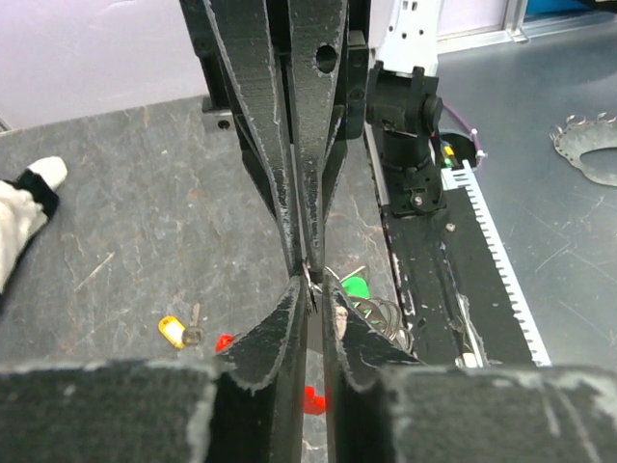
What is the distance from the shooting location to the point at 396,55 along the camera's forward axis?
454 millimetres

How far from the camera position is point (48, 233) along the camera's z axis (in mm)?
626

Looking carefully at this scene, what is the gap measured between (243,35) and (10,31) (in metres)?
0.801

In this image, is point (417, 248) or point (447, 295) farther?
point (417, 248)

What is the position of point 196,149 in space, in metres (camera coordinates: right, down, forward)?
(-0.183, -0.133, 0.687)

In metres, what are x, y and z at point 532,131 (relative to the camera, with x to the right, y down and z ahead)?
(0.318, -0.142, 0.581)

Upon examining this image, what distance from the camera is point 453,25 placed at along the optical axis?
2.436 feet

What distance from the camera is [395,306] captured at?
458mm

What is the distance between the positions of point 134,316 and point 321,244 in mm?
430

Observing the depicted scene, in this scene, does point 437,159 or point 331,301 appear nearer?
point 331,301

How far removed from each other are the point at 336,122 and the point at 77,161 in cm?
68.2

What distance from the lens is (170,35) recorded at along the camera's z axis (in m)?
0.731

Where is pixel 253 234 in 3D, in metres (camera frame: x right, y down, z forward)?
(-0.073, 0.004, 0.557)

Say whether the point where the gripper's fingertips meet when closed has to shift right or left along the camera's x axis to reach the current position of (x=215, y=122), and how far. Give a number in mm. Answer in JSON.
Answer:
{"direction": "left", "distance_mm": 47}

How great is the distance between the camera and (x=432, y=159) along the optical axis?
56.3 cm

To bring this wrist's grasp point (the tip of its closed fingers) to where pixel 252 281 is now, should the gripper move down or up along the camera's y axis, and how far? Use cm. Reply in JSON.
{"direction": "down", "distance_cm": 4.2}

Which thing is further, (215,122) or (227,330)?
(227,330)

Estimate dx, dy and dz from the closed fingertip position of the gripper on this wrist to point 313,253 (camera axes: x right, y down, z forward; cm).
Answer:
(0.0, -1.1, 0.3)

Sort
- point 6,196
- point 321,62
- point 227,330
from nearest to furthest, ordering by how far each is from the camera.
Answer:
point 321,62
point 227,330
point 6,196

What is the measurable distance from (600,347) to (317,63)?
412 mm

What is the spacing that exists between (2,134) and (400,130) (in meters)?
0.782

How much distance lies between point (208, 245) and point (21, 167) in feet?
1.428

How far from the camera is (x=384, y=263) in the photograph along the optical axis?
19.49 inches

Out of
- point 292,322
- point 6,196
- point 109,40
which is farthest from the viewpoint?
point 109,40

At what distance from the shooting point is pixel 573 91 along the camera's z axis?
615 millimetres

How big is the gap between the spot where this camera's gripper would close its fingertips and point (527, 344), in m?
0.350

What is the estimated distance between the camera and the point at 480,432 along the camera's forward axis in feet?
0.098
